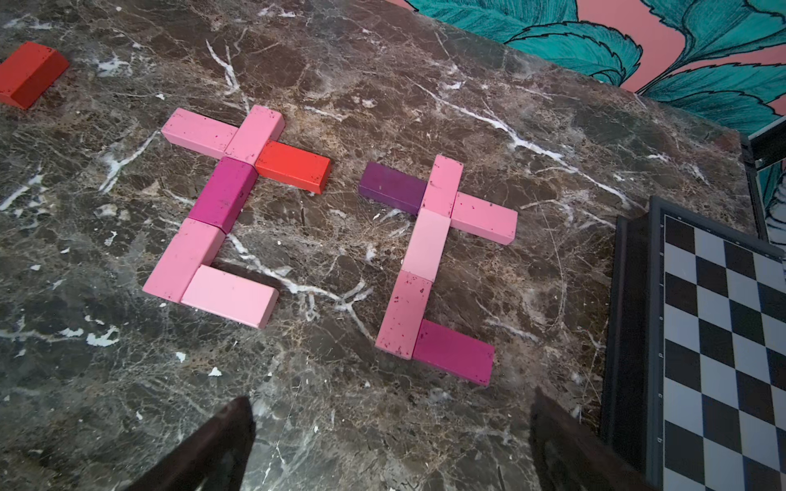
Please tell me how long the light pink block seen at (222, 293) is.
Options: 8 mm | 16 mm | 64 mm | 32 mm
64 mm
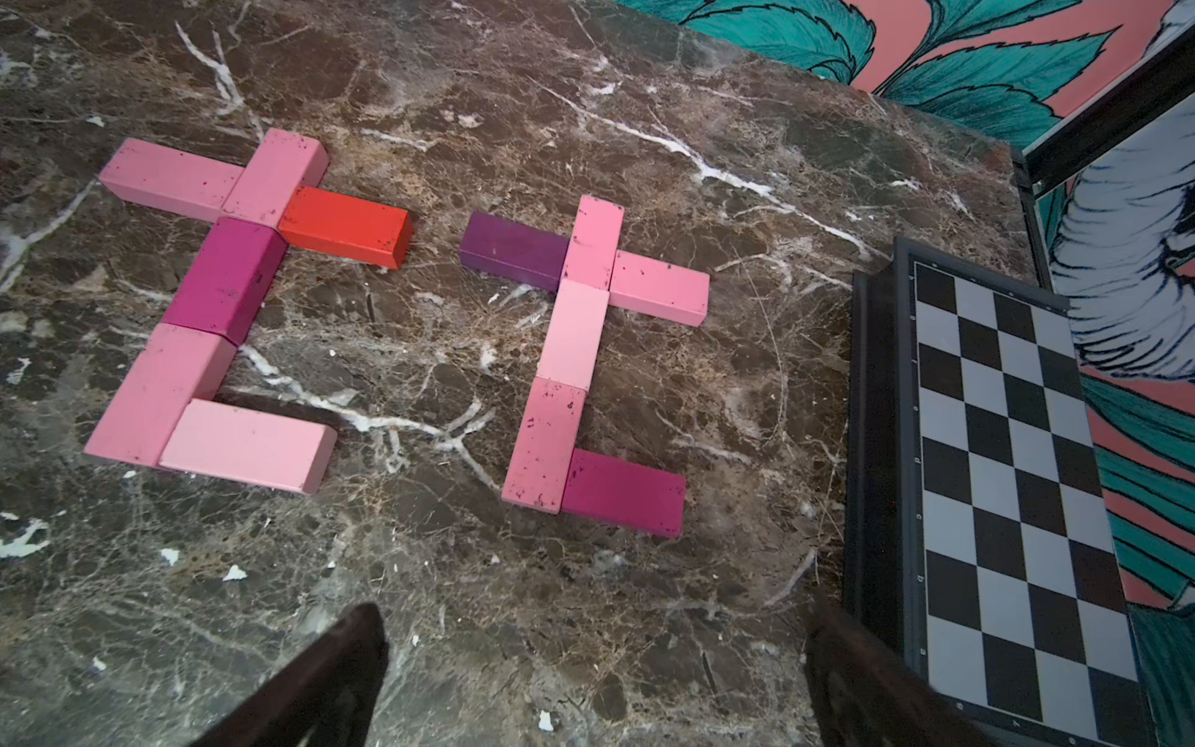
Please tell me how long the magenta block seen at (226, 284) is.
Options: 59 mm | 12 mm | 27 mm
59 mm
